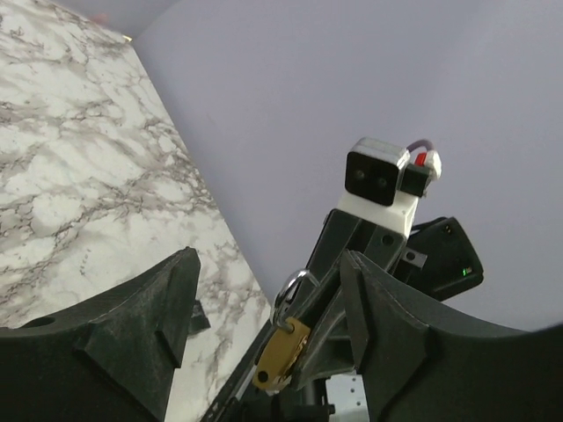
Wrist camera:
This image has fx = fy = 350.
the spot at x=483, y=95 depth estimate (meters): 0.642
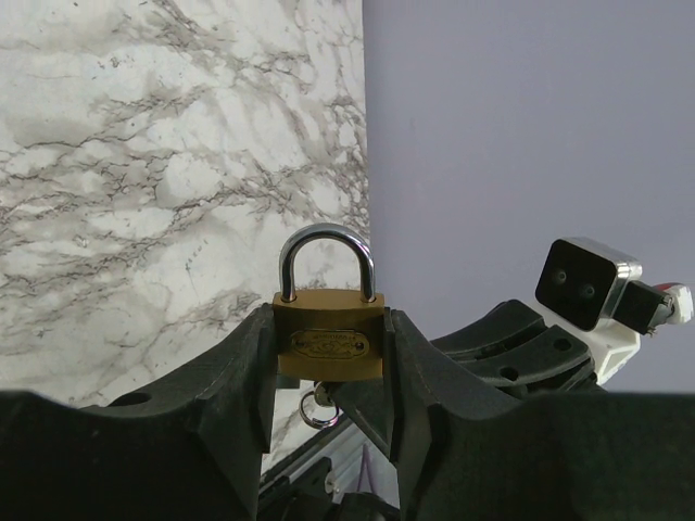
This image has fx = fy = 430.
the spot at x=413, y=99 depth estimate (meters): 0.724
